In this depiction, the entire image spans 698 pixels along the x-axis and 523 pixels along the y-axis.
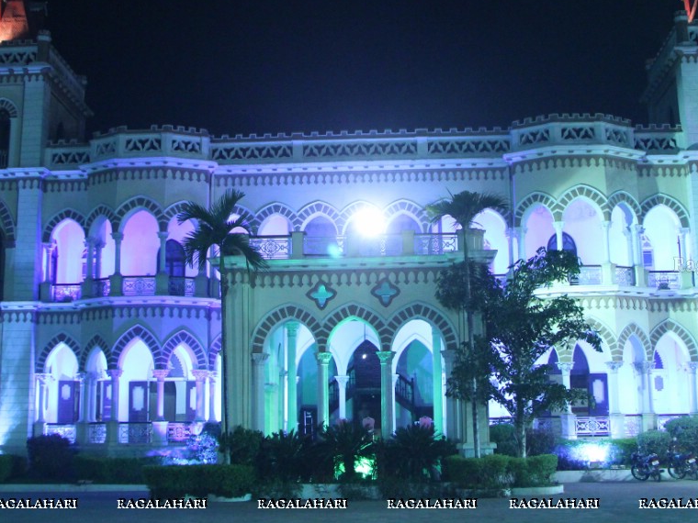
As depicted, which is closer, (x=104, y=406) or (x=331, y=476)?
(x=331, y=476)

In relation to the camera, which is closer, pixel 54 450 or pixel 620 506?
pixel 620 506

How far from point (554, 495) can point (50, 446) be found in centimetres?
1606

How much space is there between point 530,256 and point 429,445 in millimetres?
12438

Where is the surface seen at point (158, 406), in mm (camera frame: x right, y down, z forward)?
(-6030, 4574, 31744)

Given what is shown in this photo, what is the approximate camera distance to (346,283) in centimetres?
2446

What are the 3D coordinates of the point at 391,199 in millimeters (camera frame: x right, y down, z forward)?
(1443, -2094, 33603)

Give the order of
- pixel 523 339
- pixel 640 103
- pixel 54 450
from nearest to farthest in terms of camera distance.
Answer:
pixel 523 339, pixel 54 450, pixel 640 103

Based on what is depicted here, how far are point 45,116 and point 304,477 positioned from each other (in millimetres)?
18241

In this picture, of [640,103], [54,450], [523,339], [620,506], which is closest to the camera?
[620,506]

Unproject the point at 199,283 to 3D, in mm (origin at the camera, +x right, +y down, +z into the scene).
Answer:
(-4811, 693, 32233)

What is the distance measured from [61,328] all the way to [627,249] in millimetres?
19065

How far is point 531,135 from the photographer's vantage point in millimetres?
32538

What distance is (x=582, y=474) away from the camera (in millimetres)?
27883

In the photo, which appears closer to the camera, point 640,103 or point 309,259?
point 309,259

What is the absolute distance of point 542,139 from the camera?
1272 inches

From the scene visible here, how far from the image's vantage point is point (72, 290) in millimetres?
33661

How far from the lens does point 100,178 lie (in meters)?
33.3

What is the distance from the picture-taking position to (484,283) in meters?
23.8

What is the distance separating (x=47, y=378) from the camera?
3324 centimetres

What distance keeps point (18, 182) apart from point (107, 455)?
9.93 metres

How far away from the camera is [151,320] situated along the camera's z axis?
3165 centimetres

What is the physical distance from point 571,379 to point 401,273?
10814 mm
